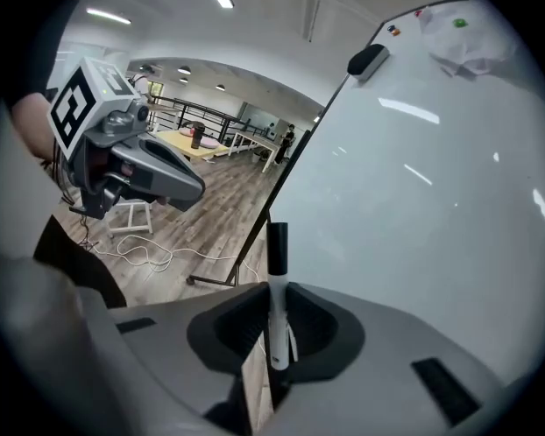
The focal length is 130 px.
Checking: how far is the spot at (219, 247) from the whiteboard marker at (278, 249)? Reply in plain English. Roughly 122.6 cm.
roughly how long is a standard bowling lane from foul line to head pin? about 18 metres (60 feet)
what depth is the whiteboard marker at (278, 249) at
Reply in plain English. 10.3 cm from the camera.
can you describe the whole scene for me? it's a wide fisheye view of an indoor room with a wood-look floor, a large whiteboard on the right and tables further back. in front, a gripper has a white marker with a black cap between its fingers. on the left there's a second gripper device with a black and white square tag on it, and a white cable lies on the floor.
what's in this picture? a gripper holds a marker with a black cap next to a big whiteboard, with another hand-held gripper off to the left.
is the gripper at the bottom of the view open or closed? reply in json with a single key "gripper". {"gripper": "closed"}
